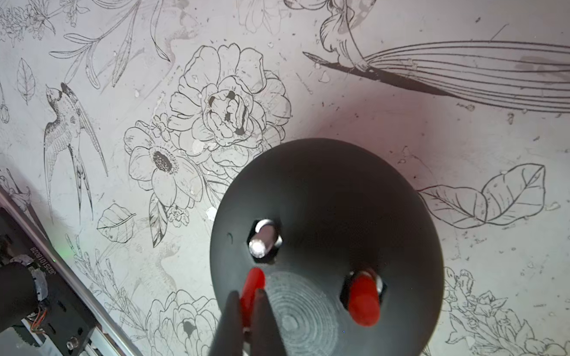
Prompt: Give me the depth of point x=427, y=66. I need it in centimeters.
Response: 19.4 cm.

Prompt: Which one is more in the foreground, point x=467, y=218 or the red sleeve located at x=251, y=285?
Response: Going with the red sleeve located at x=251, y=285.

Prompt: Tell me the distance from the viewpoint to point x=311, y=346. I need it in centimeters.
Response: I'd estimate 11.9 cm.

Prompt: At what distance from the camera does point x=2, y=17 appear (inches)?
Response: Depth: 11.1 in.

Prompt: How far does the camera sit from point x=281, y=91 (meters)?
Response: Maybe 0.220 m.

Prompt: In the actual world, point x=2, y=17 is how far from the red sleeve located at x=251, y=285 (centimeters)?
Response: My estimate is 42.0 cm.

